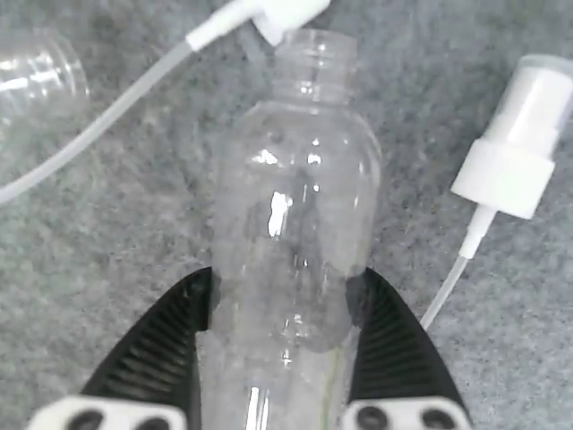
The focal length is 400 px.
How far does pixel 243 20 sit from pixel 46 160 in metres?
0.07

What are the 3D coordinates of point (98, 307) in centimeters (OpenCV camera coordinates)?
(-6.2, 2.9, 12.8)

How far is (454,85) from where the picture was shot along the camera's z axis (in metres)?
0.11

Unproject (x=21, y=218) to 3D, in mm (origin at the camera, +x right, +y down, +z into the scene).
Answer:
(-79, 1, 117)

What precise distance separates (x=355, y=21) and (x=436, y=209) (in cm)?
5.9

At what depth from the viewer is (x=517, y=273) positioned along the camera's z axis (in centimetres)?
13.4

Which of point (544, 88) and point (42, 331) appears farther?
point (42, 331)

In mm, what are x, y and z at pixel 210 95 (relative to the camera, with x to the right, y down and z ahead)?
(-22, -32, 109)

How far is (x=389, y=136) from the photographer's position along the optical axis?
115 mm

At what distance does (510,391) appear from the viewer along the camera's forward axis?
0.15 metres

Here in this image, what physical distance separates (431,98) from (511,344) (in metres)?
0.09

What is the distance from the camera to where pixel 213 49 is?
10.5 centimetres

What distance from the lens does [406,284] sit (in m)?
0.13

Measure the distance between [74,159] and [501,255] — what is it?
5.21 inches

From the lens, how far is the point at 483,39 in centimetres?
10.7

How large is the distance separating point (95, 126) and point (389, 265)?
9.6 centimetres

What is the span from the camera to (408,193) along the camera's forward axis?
121 millimetres

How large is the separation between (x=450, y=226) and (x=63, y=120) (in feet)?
0.38

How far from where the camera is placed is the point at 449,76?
0.11 metres
